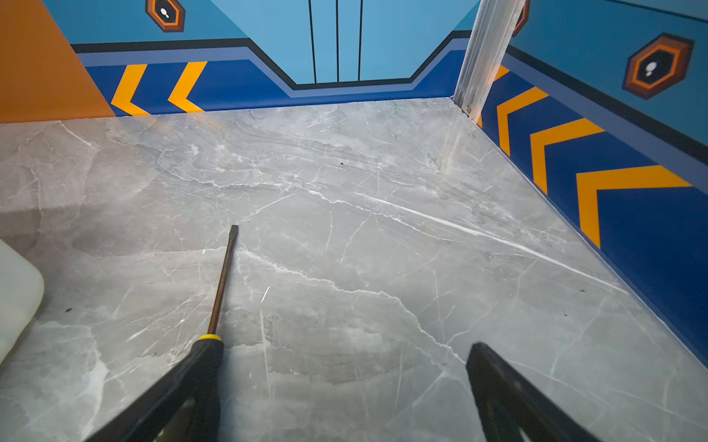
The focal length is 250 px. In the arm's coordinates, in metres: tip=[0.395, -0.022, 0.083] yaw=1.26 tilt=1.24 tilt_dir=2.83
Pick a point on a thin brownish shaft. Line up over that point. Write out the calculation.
Thin brownish shaft: pixel (234, 227)
Spot straight below the gripper: (349, 400)
Gap right in the picture ≈ -0.105 m
Gap up in the picture ≈ 0.122 m
Picture right, in the arm's axes = (cos(yaw), sin(yaw)) = (cos(1.26), sin(1.26)) = (0.306, 0.952)
Picture up, in the arm's axes = (-sin(yaw), cos(yaw)) = (-0.952, 0.306)
Move = gap right × picture right + gap up × picture up = -0.105 × (0.306, 0.952) + 0.122 × (-0.952, 0.306) = (-0.148, -0.063) m
Goal = tip + move = (0.395, -0.022) + (-0.148, -0.063) = (0.247, -0.085) m
Distance to move = √((-0.148)² + (-0.063)²) = 0.161 m
Already lined up (within 0.02 m)? 0.161 ≥ 0.02, so no
